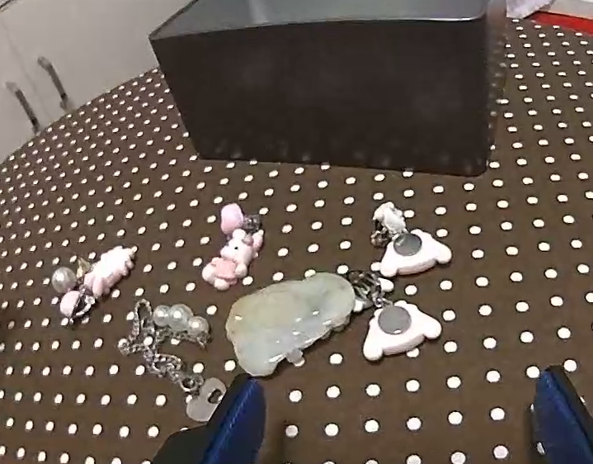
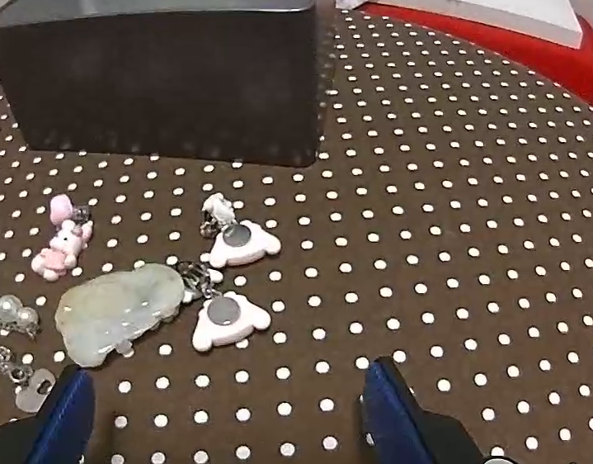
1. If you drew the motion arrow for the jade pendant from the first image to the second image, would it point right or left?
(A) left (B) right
A
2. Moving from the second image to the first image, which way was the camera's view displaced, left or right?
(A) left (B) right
A
